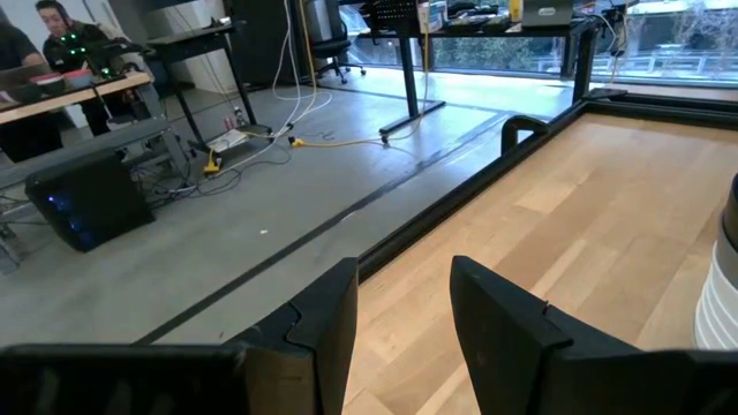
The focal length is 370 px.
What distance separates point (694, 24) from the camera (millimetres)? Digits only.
2704
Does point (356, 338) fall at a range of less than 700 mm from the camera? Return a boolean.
true
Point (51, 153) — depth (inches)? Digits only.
95.4
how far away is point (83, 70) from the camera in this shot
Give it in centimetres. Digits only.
248.2
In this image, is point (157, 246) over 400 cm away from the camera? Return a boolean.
false
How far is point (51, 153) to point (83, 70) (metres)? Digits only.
0.595
